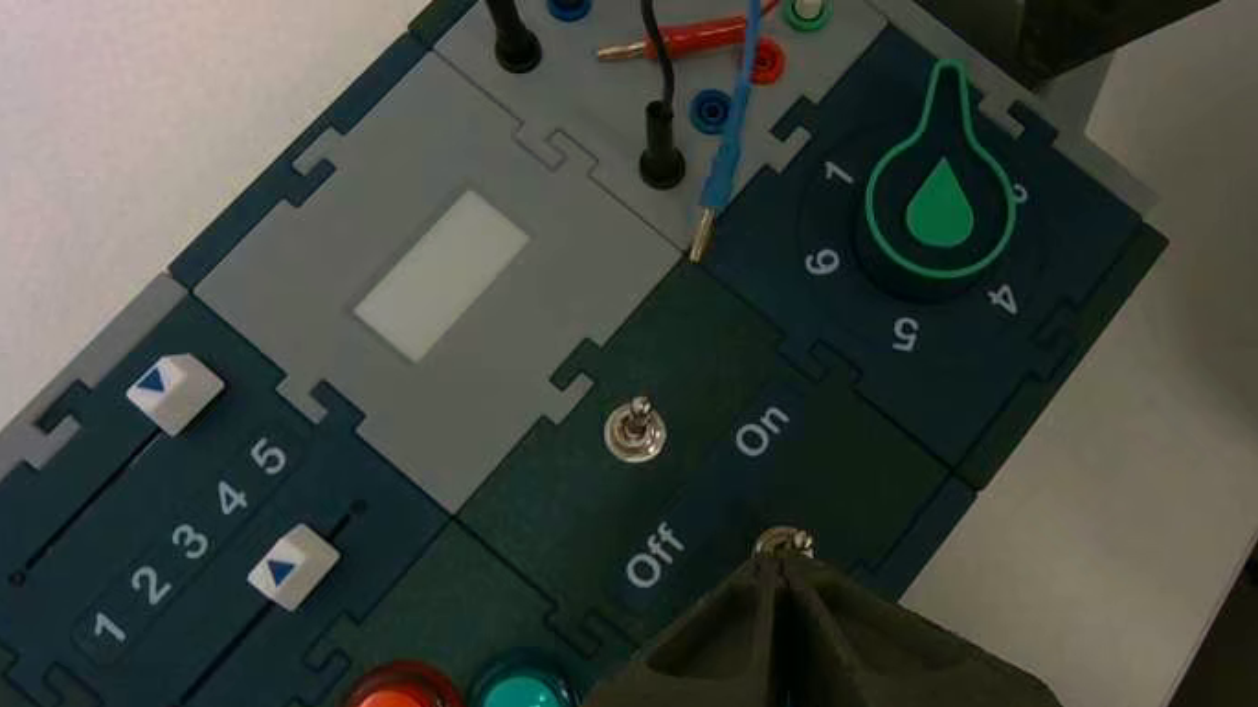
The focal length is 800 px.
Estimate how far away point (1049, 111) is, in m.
0.244
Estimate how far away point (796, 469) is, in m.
0.226
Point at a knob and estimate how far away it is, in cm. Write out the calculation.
Location: (939, 199)
Edge pixels: (883, 152), (1010, 230)
Apparent size = sqrt((1010 - 883)**2 + (230 - 152)**2) = 149 px
Actual size ~ 4.1 cm
Depth = focal length * actual size / apparent size = 800 * 4.1 / 149 = 22.0 cm
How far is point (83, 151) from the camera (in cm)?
32.4
